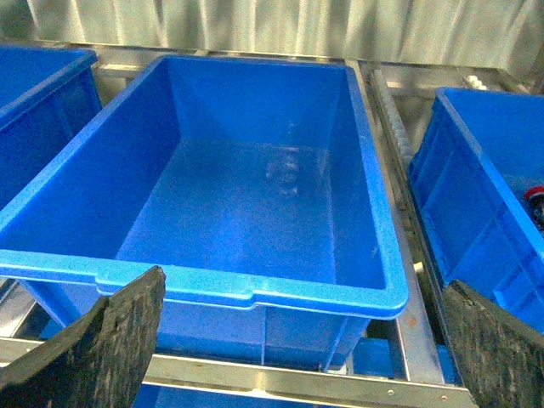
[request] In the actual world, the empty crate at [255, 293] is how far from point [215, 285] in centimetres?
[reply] 3.0
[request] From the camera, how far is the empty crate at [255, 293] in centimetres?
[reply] 24.4
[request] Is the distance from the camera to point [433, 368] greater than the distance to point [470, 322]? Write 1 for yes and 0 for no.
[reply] 1
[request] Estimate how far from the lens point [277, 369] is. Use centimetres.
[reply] 34.6
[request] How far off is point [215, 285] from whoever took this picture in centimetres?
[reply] 24.7
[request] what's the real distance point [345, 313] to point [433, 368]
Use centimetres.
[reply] 17.5
